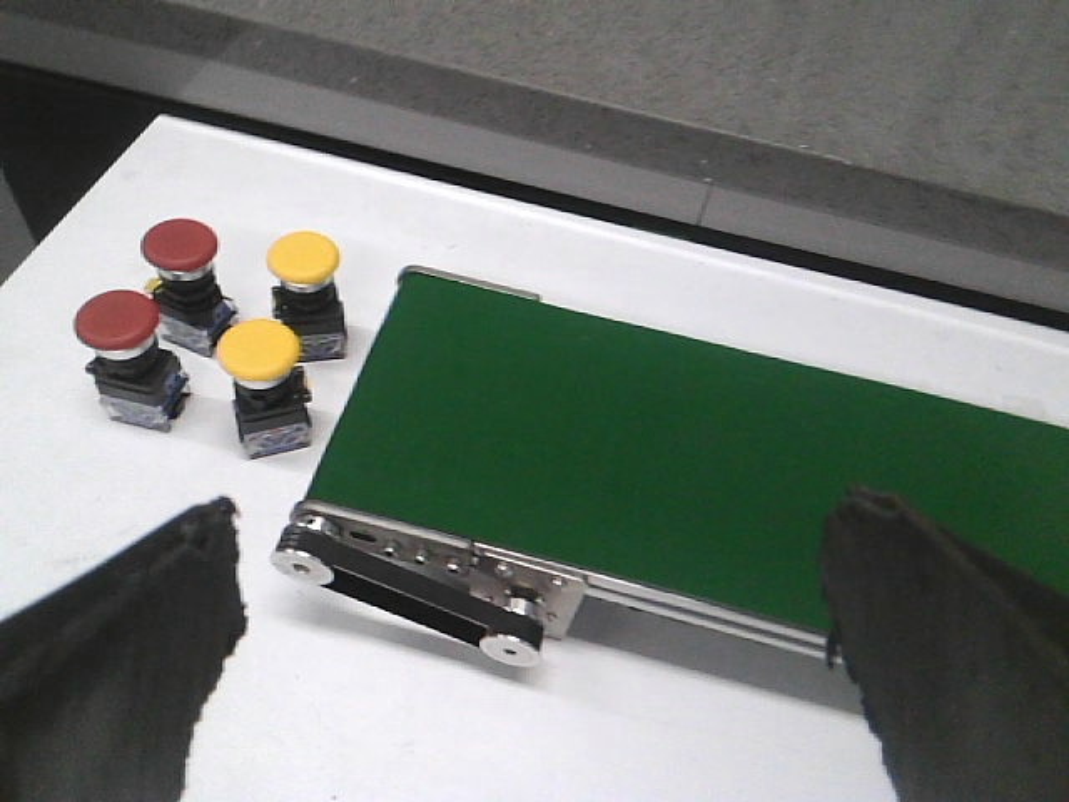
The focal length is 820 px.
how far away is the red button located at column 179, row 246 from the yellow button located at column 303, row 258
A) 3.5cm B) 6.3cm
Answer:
B) 6.3cm
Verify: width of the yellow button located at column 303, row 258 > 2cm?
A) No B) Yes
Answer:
B) Yes
